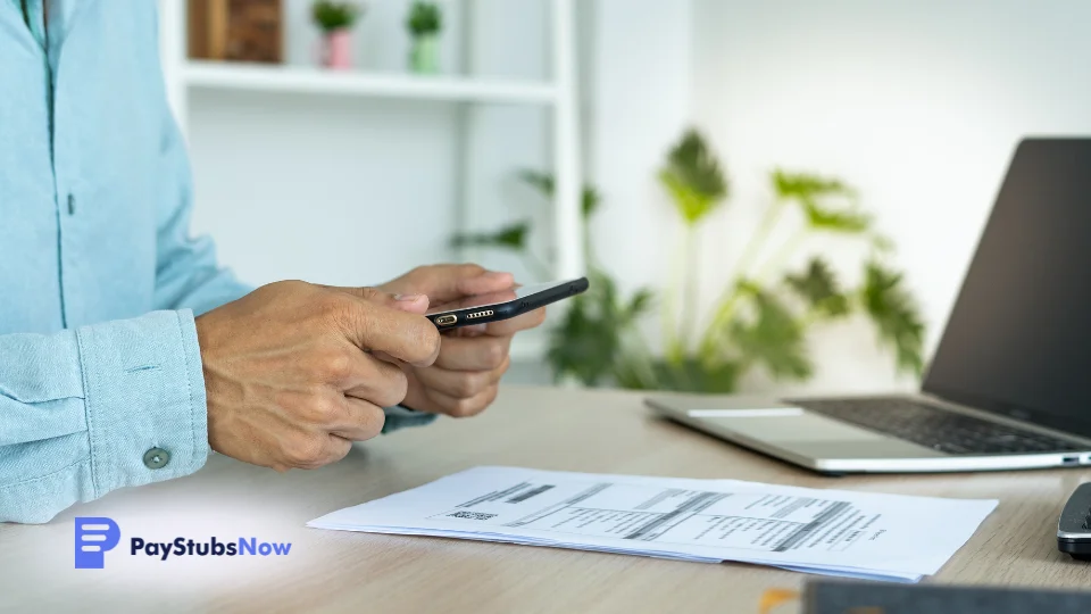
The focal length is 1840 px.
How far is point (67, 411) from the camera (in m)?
0.788
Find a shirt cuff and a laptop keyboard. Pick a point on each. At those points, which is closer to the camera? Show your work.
Shirt cuff: pixel (144, 398), depth ≈ 79.8 cm
Laptop keyboard: pixel (934, 426), depth ≈ 98.4 cm
Depths: 79.8 < 98.4
Answer: shirt cuff
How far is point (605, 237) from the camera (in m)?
2.516
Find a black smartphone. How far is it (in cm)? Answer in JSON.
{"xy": [502, 304], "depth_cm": 81.6}
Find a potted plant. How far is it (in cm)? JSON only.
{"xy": [748, 290], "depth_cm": 235.5}
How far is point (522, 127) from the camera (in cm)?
240.2
